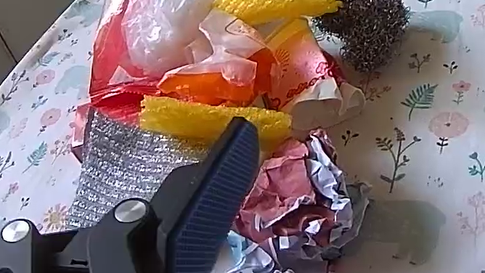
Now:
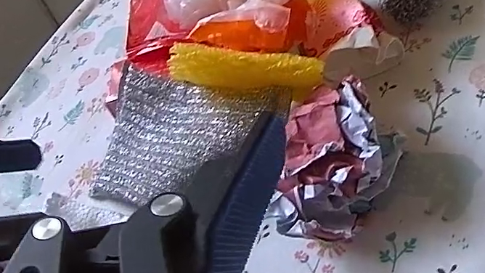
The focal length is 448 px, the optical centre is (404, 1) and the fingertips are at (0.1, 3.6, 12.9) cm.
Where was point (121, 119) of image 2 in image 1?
[88, 165]
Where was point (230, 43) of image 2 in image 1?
[197, 95]
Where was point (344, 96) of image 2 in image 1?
[312, 150]
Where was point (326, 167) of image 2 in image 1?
[299, 219]
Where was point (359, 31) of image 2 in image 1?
[322, 83]
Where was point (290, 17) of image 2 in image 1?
[257, 70]
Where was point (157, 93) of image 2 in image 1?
[124, 140]
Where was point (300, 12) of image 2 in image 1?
[266, 65]
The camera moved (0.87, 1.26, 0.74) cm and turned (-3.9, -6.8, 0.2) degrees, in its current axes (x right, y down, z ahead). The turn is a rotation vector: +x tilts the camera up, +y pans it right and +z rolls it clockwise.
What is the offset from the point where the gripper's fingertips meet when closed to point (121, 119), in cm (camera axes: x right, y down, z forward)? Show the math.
Match in image 1: (88, 165)
Lens distortion: too large to triangulate
Depth by eye: about 23.1 cm
Right of the camera: about -17.5 cm
Down from the camera: about 7.3 cm
Offset = (right, down, depth) - fingertips = (-17.5, 7.3, 23.1) - (0.1, 3.6, 12.9) = (-17.6, 3.7, 10.2) cm
Is that point where the fingertips would close? no
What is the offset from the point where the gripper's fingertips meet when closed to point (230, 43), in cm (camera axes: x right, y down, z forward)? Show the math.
Match in image 1: (197, 95)
Lens distortion: too large to triangulate
Depth by eye: about 22.7 cm
Right of the camera: about -9.3 cm
Down from the camera: about 2.3 cm
Offset = (right, down, depth) - fingertips = (-9.3, 2.3, 22.7) - (0.1, 3.6, 12.9) = (-9.4, -1.3, 9.8) cm
Is that point where the fingertips would close? no
